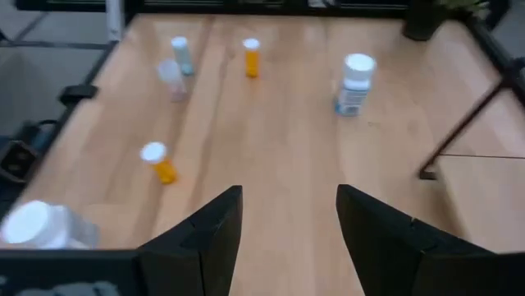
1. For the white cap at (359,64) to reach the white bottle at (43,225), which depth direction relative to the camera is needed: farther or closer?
closer
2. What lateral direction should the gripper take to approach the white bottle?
left
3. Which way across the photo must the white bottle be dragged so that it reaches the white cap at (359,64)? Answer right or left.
right
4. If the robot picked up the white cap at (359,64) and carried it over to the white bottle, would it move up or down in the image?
down
